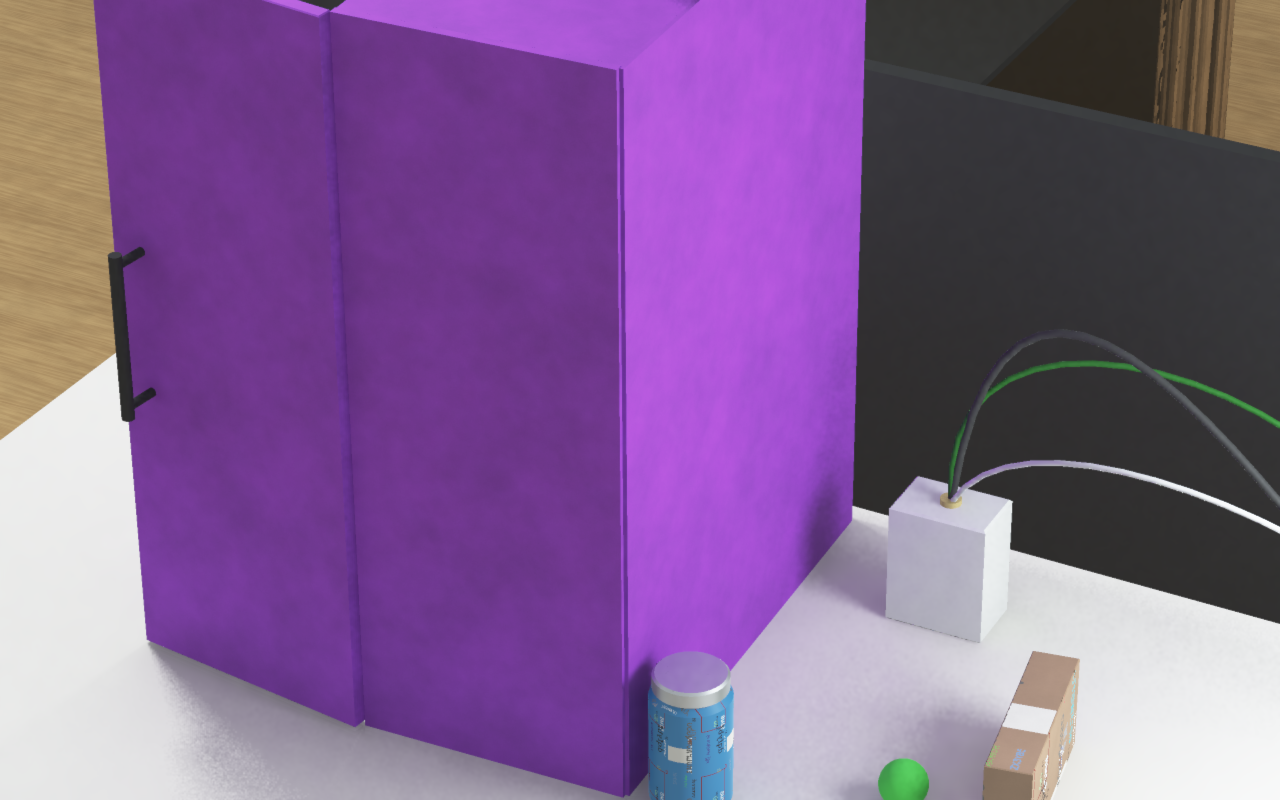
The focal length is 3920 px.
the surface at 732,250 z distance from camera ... 303 centimetres
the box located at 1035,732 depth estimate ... 301 centimetres
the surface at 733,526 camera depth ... 316 centimetres
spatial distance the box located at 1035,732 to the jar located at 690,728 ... 27 centimetres
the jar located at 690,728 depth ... 300 centimetres
